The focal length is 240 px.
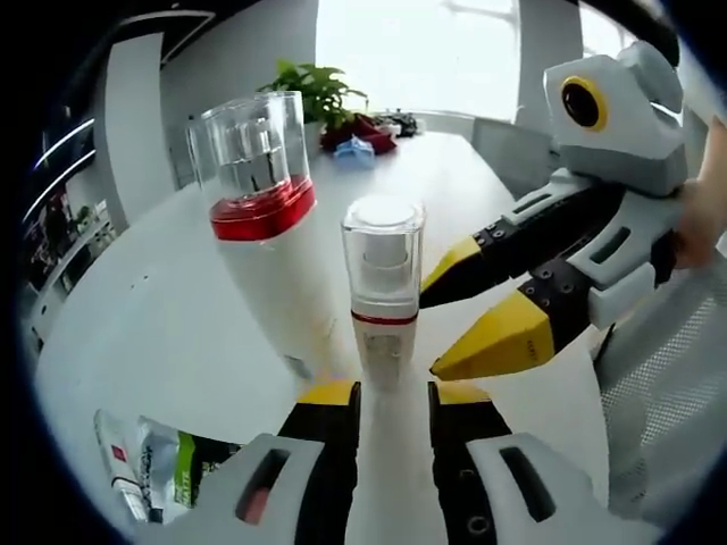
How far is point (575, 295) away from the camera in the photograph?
7.0 cm

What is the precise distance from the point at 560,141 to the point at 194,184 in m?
1.09

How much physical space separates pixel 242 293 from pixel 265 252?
3.2 centimetres

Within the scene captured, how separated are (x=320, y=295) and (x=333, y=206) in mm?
305

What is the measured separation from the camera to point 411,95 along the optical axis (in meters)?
1.51

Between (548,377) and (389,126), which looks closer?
(548,377)

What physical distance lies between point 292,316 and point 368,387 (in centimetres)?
8.4

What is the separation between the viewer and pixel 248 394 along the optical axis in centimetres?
14.1

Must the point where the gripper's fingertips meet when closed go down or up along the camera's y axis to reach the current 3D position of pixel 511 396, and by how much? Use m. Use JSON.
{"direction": "down", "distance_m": 0.034}

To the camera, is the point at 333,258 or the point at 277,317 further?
the point at 333,258

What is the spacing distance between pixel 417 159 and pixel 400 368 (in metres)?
0.67

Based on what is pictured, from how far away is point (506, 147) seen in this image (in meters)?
1.03

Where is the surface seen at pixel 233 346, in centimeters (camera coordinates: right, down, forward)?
(-13.4, 5.8, 17.1)

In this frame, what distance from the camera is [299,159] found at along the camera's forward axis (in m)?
0.08

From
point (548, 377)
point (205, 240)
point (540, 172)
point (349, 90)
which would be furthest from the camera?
point (540, 172)

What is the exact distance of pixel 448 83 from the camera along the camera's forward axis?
1.39 meters

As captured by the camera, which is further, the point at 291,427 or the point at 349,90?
the point at 349,90

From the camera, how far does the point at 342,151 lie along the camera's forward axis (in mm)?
529

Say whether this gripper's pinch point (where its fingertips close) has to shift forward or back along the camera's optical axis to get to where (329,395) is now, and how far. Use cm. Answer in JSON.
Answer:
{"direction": "back", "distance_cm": 3.4}

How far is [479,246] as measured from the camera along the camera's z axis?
11.6 cm

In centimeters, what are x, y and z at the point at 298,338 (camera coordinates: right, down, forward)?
(-4.5, 3.0, 11.1)

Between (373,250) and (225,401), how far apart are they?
0.16 m

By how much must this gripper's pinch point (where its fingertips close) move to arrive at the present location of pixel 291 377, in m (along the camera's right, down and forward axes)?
(-0.068, 0.022, 0.032)

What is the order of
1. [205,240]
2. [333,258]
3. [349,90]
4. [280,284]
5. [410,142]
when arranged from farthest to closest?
[410,142] → [349,90] → [205,240] → [333,258] → [280,284]

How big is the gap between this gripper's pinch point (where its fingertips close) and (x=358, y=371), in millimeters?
46

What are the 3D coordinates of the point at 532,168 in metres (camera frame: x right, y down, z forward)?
(0.801, -0.615, 1.056)

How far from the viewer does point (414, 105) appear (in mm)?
1567
